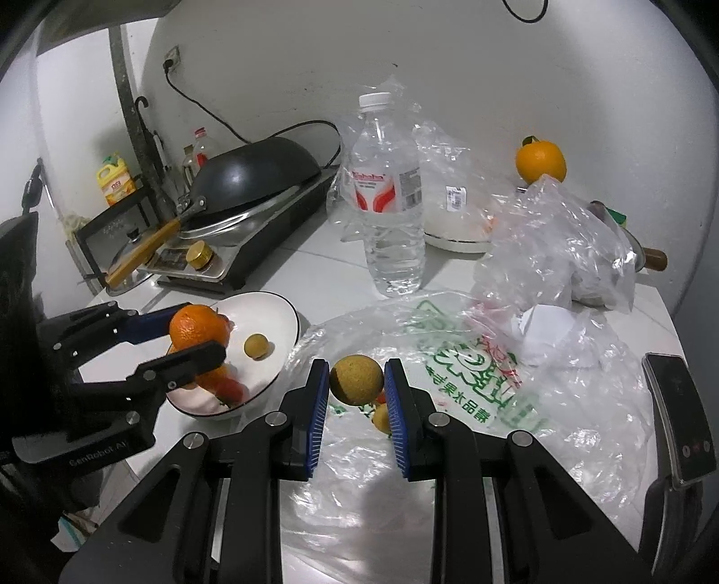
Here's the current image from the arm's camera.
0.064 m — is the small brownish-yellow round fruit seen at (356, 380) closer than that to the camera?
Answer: No.
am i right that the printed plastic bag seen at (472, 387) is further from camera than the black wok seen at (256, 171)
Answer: No.
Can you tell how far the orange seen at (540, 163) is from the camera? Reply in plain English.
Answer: The z-distance from the camera to the orange seen at (540, 163) is 0.348 m.
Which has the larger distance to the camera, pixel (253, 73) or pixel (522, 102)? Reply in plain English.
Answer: Of pixel (253, 73) and pixel (522, 102), the one sitting further away is pixel (253, 73).
